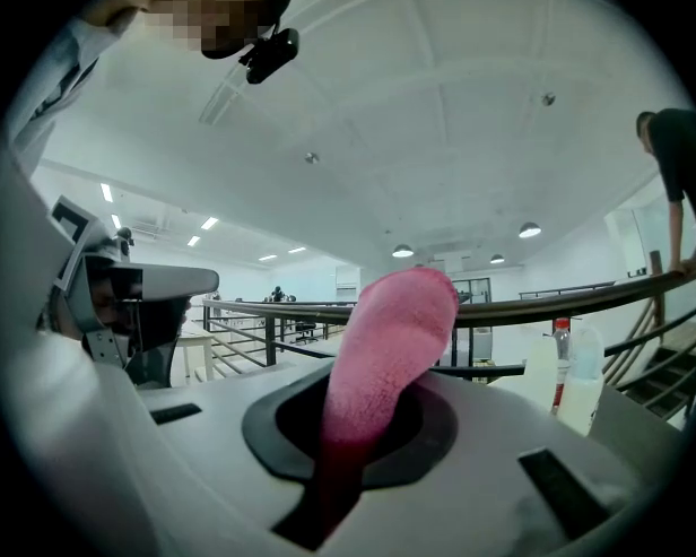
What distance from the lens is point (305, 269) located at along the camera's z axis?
6.685 meters

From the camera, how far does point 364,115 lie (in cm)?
186.3

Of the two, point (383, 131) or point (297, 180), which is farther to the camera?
point (297, 180)

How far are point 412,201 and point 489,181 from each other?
1844mm

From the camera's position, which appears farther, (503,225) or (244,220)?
(503,225)

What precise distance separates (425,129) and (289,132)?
212.0 centimetres

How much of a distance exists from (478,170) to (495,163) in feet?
1.218

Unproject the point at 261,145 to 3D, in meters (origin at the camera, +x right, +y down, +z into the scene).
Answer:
(-1.465, -2.212, 2.225)

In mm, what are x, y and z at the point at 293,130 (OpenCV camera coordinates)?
(-861, -2263, 2045)

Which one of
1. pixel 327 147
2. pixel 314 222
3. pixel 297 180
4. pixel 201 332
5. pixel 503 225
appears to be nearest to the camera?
pixel 201 332

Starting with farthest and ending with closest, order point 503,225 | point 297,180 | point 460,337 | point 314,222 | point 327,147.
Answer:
point 460,337 > point 503,225 > point 314,222 > point 297,180 > point 327,147

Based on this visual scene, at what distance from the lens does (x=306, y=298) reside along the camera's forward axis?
20.909 ft

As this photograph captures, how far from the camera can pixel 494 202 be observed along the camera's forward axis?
10.825ft

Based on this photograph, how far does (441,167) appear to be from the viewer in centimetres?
269.2

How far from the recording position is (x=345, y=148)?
247.6 cm

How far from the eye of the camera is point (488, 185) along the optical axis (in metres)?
2.825

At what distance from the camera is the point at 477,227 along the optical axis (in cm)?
451.5

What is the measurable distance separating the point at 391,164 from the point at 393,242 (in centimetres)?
351.7

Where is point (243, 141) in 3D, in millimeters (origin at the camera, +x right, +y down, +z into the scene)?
(-1658, -2121, 1981)

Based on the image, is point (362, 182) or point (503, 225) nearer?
point (362, 182)

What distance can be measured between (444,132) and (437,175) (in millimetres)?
1004

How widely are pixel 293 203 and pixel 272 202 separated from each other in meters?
0.421

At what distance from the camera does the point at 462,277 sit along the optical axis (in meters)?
6.213
